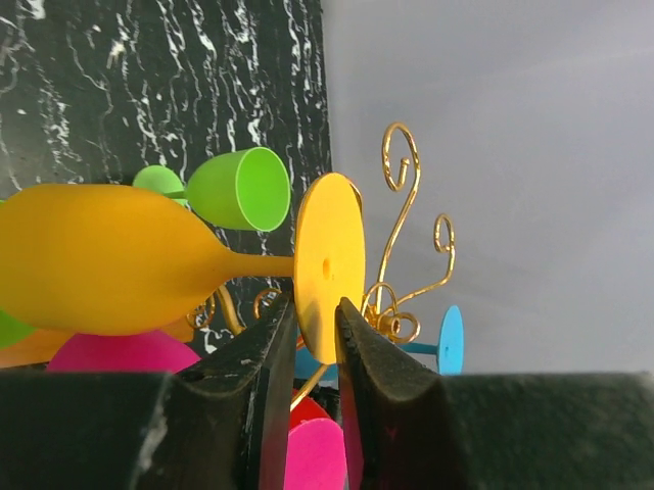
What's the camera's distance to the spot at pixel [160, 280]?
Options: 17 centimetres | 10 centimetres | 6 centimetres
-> 17 centimetres
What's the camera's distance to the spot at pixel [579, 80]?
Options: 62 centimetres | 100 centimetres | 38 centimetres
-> 62 centimetres
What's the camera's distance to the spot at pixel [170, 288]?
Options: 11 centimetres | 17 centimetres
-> 17 centimetres
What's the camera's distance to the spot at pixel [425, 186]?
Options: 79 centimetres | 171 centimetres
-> 79 centimetres
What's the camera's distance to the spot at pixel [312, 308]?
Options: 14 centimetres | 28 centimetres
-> 14 centimetres
